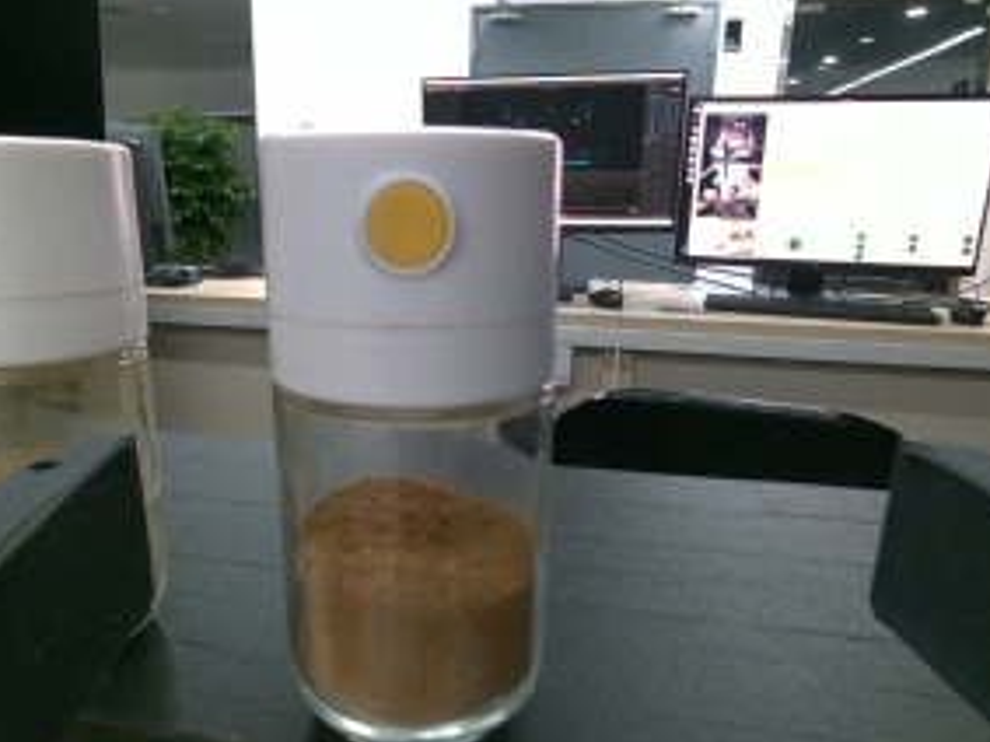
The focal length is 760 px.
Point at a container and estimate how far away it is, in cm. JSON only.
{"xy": [407, 215], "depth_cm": 12.5}
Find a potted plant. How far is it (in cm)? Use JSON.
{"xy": [211, 190], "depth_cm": 431.4}
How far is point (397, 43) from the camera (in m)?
4.30
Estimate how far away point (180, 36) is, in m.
4.79
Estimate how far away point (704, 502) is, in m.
0.30
